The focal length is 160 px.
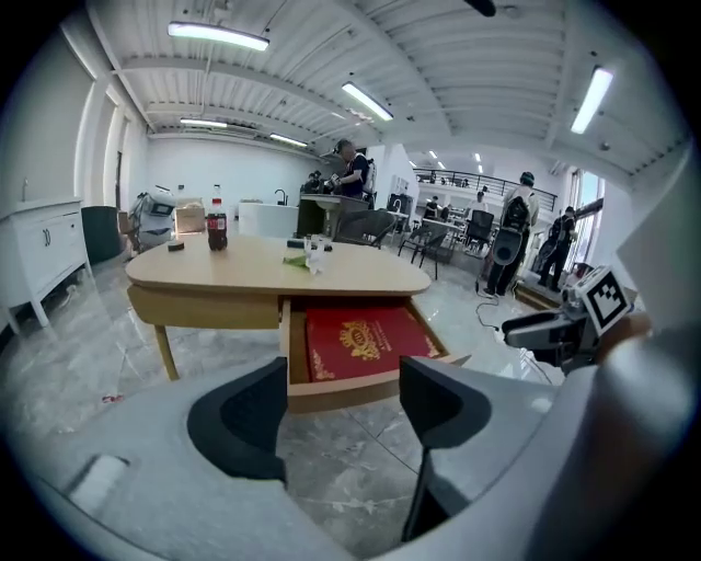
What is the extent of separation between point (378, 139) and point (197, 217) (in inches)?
184.57

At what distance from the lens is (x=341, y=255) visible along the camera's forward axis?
2.005 feet

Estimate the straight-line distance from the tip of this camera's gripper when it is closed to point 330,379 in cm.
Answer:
16.9

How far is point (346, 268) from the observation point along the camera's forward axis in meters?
0.485

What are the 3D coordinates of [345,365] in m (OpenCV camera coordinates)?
(-0.001, 0.149, 0.264)

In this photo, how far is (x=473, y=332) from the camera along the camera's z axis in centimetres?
104.2

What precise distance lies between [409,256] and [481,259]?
1505 millimetres

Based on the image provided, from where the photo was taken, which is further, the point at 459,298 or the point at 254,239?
the point at 459,298

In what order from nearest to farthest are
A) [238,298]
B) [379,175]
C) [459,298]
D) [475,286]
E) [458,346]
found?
1. [238,298]
2. [458,346]
3. [459,298]
4. [475,286]
5. [379,175]

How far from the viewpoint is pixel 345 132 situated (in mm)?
3806

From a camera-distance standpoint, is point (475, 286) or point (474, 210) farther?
point (474, 210)

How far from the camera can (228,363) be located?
22.04 inches

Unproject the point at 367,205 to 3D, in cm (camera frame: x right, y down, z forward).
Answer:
(24.6, -84.9, 181.8)

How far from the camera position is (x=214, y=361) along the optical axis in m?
0.544

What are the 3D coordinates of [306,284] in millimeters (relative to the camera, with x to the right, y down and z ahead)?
(-86, 12, 350)

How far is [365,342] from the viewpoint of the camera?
316 mm

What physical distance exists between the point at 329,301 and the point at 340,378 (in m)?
0.190

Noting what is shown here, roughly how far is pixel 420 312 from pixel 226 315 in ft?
1.547

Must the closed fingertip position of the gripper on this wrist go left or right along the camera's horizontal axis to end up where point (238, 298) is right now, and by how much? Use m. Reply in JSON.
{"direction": "left", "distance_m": 0.233}

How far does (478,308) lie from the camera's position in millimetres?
1442

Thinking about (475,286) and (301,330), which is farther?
(475,286)

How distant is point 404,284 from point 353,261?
200mm

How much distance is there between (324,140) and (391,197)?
2992mm

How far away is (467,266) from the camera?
293.7cm

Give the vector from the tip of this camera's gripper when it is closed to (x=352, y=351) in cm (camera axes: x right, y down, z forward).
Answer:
(0.3, 8.1, 18.2)

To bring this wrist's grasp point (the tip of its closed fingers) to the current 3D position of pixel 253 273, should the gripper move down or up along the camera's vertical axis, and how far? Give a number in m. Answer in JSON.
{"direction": "up", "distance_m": 0.065}

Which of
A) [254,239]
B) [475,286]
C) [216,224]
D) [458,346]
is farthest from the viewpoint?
[475,286]
